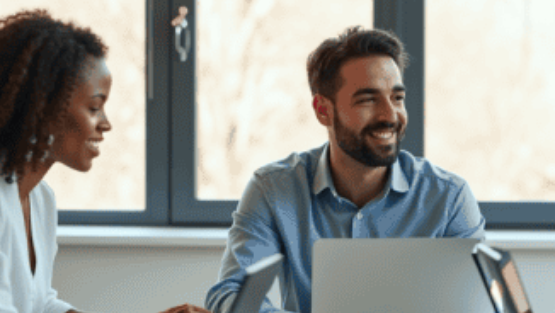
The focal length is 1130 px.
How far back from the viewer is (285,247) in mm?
2705

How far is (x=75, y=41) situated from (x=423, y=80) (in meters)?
1.76

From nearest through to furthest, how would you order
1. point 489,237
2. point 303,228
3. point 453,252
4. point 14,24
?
point 453,252 → point 14,24 → point 303,228 → point 489,237

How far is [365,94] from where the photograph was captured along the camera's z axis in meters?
2.94

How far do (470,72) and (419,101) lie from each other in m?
0.20

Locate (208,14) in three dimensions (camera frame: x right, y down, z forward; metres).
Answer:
(-0.23, -0.49, 3.96)

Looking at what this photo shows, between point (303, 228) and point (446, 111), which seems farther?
point (446, 111)

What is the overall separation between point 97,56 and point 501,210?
1.88 m

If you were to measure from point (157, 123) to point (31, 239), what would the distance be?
63.6 inches

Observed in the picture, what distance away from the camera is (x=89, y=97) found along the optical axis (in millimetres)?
2354

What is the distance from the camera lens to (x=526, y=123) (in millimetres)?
3831

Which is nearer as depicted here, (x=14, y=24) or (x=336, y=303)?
(x=336, y=303)

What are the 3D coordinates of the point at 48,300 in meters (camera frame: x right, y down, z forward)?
(-0.48, 0.31, 2.42)

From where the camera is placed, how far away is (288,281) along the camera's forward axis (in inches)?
106

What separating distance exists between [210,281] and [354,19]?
3.36 ft

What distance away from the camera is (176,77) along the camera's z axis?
396 centimetres

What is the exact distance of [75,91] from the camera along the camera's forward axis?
2321 millimetres

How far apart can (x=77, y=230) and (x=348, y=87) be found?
1.31 m

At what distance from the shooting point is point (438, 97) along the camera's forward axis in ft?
12.7

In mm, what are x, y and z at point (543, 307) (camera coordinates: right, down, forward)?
(863, 487, 3586)

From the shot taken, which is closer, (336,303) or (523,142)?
(336,303)

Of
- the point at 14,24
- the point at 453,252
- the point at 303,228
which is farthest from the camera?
the point at 303,228

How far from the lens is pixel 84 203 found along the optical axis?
13.3 feet
